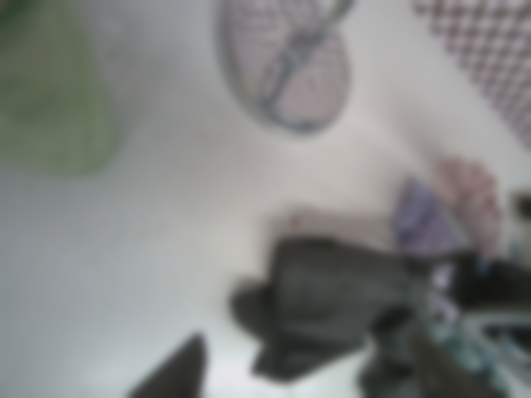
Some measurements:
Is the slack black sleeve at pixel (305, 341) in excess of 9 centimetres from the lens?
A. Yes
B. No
A. Yes
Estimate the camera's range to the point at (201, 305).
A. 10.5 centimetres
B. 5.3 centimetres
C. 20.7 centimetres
C. 20.7 centimetres
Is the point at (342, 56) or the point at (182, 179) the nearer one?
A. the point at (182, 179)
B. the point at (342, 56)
A. the point at (182, 179)
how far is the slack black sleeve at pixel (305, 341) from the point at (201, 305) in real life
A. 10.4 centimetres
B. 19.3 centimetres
A. 10.4 centimetres
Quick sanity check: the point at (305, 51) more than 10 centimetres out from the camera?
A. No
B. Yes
B. Yes
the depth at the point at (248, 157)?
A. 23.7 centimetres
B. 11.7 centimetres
A. 23.7 centimetres
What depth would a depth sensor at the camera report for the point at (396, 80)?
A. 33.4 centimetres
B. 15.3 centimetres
A. 33.4 centimetres
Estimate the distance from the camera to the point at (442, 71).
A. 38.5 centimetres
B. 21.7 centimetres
A. 38.5 centimetres
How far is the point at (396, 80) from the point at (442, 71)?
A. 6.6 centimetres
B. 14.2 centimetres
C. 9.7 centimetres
B. 14.2 centimetres
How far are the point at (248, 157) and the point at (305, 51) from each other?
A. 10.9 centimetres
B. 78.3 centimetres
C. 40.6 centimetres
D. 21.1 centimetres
A. 10.9 centimetres
